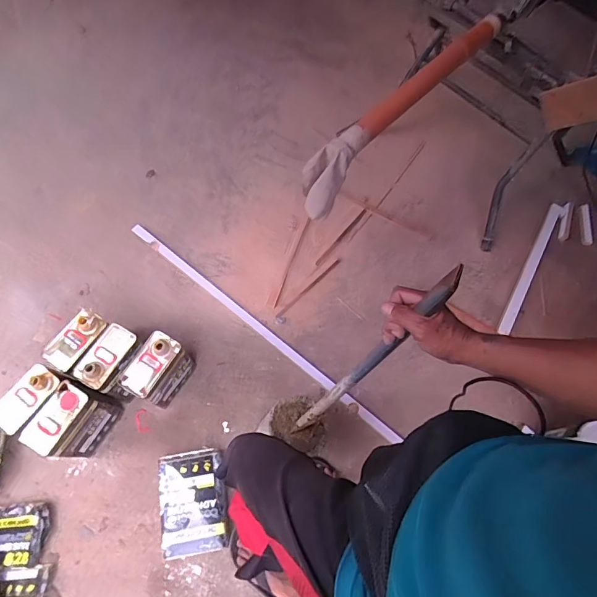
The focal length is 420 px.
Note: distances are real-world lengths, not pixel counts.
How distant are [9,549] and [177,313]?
0.779 meters

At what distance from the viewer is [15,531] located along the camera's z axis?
3.754ft

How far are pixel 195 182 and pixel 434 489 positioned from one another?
153.5 centimetres

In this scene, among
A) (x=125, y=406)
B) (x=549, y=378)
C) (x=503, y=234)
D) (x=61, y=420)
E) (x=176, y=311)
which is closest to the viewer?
(x=549, y=378)

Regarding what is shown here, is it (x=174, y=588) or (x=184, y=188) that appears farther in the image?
(x=184, y=188)

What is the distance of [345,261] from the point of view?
1.557m

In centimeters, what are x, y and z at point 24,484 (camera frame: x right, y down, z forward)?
(-77.7, 52.8, 119.5)

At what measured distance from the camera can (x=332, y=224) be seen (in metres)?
1.587

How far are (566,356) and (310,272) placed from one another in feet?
3.617

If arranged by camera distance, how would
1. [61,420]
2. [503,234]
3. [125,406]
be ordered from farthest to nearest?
[503,234]
[125,406]
[61,420]

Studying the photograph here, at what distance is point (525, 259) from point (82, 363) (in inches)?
61.20

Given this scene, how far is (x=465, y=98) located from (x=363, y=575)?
1683mm

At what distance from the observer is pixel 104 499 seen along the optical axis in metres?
1.194

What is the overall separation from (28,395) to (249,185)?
3.497ft

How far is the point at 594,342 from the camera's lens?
45.3cm

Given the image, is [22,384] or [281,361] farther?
[281,361]

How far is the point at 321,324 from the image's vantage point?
1.454 m

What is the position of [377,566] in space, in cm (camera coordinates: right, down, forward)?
(7.9, 26.8, 42.1)

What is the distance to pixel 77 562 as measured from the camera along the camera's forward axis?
1.136 meters

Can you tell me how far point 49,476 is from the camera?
3.956ft

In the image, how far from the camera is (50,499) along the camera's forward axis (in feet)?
3.899

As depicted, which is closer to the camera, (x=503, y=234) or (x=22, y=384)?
(x=22, y=384)

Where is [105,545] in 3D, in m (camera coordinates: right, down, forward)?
(-0.527, 0.675, 1.153)
